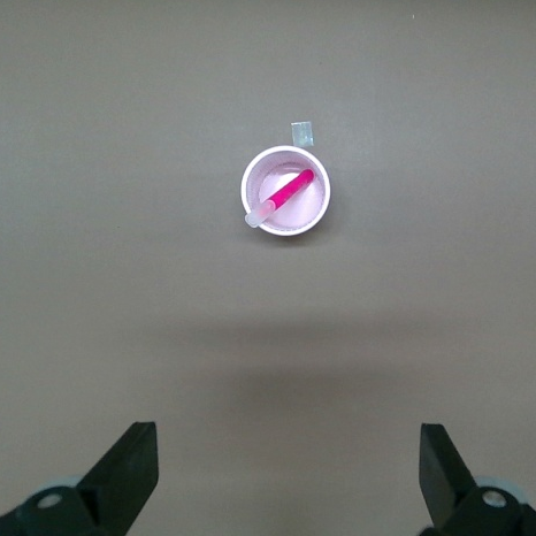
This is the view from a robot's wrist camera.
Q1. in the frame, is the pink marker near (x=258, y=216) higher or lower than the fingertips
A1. Higher

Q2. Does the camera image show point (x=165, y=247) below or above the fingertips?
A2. Above

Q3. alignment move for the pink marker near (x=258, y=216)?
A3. Left: 5.1 centimetres, then up: 8.5 centimetres

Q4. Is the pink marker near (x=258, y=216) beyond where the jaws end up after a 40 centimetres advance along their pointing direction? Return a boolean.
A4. False

